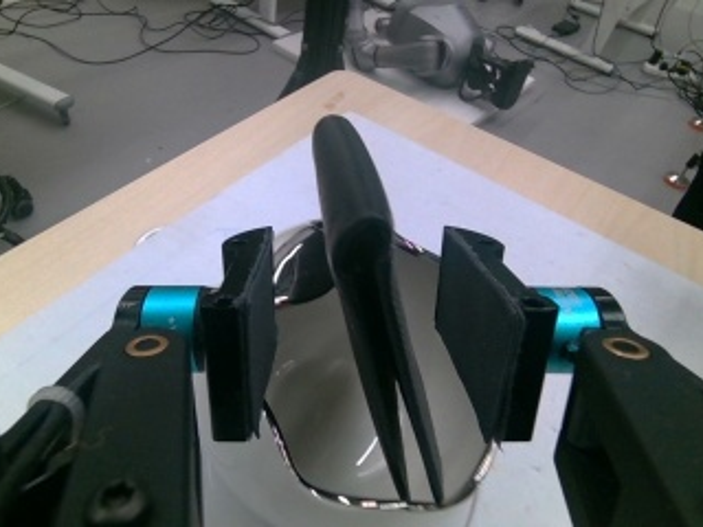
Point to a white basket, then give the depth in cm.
Not found.
Give the depth of the bowl @ [313, 418] relative to the camera. Report lengths in cm. Leave out the unit.
16.0
